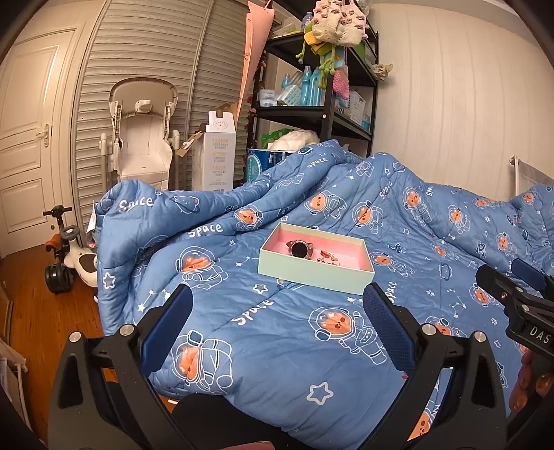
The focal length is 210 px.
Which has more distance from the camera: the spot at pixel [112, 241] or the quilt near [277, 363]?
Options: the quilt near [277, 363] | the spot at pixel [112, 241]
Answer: the spot at pixel [112, 241]
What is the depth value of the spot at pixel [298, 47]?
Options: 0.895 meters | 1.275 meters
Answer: 0.895 meters
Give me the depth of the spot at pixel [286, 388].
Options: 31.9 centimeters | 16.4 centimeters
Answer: 16.4 centimeters
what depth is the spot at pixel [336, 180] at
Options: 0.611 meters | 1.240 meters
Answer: 0.611 meters
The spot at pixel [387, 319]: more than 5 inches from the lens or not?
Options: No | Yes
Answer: No
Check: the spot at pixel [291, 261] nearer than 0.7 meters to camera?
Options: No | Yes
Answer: Yes
